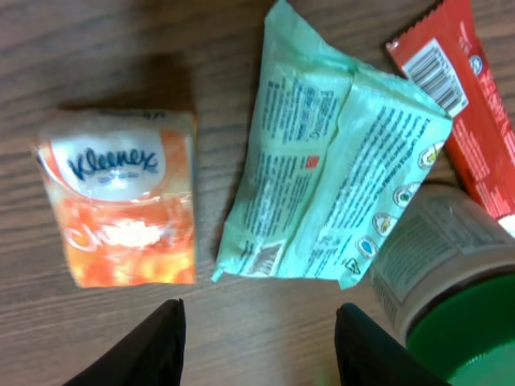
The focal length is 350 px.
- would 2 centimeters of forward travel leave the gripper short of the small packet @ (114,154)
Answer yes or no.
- yes
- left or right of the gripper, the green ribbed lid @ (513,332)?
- right
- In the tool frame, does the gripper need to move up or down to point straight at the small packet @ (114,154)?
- up
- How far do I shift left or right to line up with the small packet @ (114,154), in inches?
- left: 2.0 inches
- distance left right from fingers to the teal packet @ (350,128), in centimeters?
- right: 3.1 centimeters
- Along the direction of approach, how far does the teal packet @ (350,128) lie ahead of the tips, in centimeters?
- 5.1 centimeters
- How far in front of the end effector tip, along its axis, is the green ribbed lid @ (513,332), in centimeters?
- 1.2 centimeters
